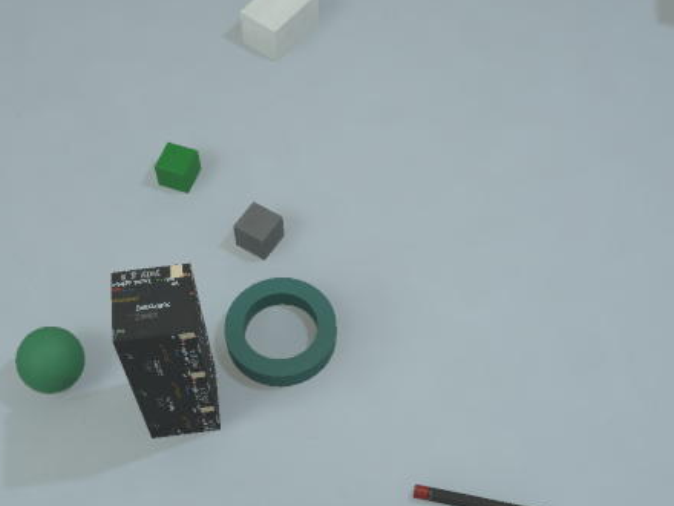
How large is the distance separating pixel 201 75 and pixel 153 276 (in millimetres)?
458

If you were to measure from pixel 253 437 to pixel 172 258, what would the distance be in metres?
0.23

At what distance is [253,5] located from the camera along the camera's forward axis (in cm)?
125.8

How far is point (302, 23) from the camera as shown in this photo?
127.8 cm

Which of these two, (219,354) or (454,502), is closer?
(454,502)

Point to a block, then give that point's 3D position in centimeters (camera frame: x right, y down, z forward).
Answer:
(279, 17), at (-6.9, -28.1, 124.7)

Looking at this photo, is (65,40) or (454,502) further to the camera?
(65,40)

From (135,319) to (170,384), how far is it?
0.305 ft

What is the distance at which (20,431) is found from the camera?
1019 millimetres

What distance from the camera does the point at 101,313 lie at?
109.0cm

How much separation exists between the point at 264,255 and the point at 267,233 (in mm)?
29

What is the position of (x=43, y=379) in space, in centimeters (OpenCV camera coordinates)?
(-28.2, 12.2, 99.5)

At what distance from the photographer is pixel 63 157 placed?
1201mm

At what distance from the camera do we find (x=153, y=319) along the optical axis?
85.2cm

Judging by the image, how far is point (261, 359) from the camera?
1.03 meters

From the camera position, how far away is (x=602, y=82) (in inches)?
49.49

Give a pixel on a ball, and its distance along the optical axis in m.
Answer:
[49,359], 0.992 m

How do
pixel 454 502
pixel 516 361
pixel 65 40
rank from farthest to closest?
pixel 65 40 > pixel 516 361 > pixel 454 502

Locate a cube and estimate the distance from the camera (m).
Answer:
(178, 167), 1.146 m

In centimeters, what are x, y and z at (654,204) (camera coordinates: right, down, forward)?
(35.2, -5.3, 116.1)
